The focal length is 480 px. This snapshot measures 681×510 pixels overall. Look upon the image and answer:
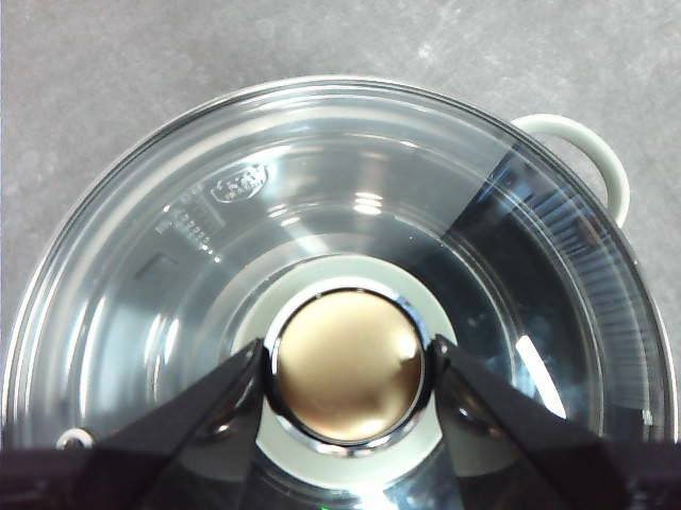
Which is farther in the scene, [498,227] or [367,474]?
[498,227]

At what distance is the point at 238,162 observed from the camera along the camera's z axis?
0.605 ft

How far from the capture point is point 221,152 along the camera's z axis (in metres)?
0.18

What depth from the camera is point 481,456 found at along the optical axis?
9.2cm

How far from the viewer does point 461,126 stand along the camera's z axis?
7.26 inches

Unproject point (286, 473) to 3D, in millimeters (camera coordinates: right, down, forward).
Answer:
(-19, 68, 151)

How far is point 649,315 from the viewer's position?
0.567 feet

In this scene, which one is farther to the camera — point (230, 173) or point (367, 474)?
point (230, 173)

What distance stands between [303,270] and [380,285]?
0.97 inches

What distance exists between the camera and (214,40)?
36.8cm

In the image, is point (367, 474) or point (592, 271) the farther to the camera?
point (592, 271)

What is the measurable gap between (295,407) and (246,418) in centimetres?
1.3

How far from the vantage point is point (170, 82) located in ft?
1.18

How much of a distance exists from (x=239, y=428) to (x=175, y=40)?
0.35m

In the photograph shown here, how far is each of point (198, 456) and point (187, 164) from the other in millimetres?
122

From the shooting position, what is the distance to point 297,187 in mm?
194

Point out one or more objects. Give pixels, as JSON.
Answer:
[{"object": "domed glass lid", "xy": [193, 276]}]

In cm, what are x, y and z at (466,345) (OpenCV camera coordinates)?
(4.9, 3.7, 20.0)
